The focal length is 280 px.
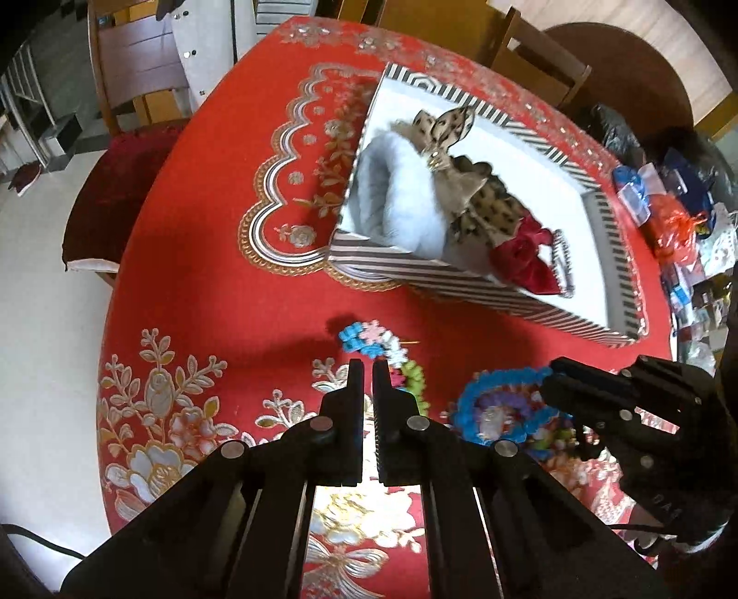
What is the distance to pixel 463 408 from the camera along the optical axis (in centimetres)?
15.4

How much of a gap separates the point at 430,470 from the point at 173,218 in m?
0.193

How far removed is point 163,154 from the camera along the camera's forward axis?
1.588 feet

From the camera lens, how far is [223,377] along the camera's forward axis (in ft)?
0.436

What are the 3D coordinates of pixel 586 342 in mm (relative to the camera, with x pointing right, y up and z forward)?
(218, -41, 217)

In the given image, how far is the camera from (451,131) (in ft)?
0.619

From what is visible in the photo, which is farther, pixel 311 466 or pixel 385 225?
pixel 385 225

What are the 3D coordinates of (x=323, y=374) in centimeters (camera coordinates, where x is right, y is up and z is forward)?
(-2.3, -3.9, 14.8)

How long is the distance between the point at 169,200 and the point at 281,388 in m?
0.146

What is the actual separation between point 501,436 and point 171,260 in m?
0.241

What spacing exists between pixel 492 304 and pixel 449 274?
5.3cm

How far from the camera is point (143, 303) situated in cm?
13.0

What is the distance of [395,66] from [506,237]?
209 mm

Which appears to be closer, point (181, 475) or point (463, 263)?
point (181, 475)

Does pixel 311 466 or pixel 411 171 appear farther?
pixel 411 171

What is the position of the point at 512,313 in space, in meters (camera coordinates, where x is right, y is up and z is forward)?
(0.109, -0.009, 0.192)

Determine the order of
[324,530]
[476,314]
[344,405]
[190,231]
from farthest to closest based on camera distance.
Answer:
[476,314] → [190,231] → [324,530] → [344,405]

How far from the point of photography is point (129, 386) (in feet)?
0.373

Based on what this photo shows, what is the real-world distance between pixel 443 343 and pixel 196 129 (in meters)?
0.255

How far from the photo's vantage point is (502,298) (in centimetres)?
16.8

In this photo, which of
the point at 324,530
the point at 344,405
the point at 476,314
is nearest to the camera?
the point at 344,405

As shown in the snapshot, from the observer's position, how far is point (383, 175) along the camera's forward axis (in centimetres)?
15.6

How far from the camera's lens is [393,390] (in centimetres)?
9.7
